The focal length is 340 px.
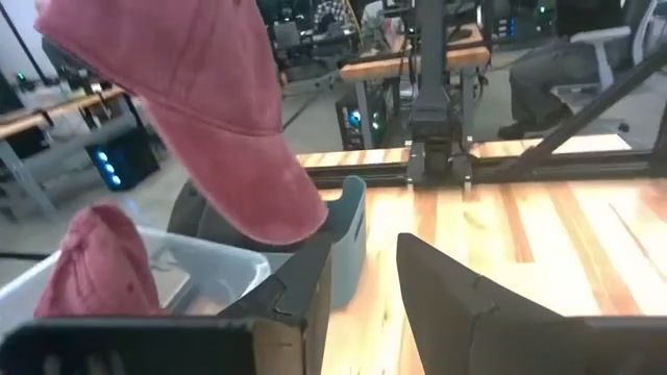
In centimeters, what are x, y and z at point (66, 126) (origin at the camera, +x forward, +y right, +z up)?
(336.5, -271.9, 64.6)

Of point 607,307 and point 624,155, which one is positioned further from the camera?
point 624,155

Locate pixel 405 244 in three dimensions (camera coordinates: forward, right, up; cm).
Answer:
(9.9, 2.1, -1.6)

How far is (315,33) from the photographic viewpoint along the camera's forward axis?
4173mm

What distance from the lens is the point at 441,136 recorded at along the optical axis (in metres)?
0.636

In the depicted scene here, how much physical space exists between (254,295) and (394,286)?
1.419 ft

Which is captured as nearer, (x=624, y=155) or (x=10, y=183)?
(x=624, y=155)

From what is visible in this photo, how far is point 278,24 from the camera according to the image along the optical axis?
4.184 metres

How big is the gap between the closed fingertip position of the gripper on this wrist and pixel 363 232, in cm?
38.5

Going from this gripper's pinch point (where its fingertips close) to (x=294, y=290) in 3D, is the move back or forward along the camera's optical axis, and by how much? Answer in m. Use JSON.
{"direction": "back", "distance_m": 0.042}

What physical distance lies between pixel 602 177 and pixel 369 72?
4.716ft

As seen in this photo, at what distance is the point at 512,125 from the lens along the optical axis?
90.93 inches

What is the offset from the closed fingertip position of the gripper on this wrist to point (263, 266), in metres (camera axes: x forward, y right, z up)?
(0.231, -0.083, -0.057)

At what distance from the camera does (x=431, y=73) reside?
0.589 m

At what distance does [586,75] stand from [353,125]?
148.5 cm

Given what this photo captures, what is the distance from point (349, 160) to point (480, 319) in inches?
31.41

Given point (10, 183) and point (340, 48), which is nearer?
point (10, 183)

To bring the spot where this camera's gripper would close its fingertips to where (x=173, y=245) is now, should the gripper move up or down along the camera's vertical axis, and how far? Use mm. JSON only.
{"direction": "down", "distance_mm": 46}

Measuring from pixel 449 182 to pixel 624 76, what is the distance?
30.7 cm

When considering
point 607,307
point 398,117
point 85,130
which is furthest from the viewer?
point 85,130

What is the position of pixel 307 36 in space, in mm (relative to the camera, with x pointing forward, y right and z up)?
(4177, -344, 1909)

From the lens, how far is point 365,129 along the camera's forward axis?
6.614ft

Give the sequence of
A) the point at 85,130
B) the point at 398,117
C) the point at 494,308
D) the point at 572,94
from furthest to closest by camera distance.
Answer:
the point at 85,130 > the point at 398,117 > the point at 572,94 > the point at 494,308

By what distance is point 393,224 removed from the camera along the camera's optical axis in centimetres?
59.5

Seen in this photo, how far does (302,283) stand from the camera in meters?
0.070

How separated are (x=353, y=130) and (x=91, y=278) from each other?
247.7 centimetres

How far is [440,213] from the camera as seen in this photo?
1.953 feet
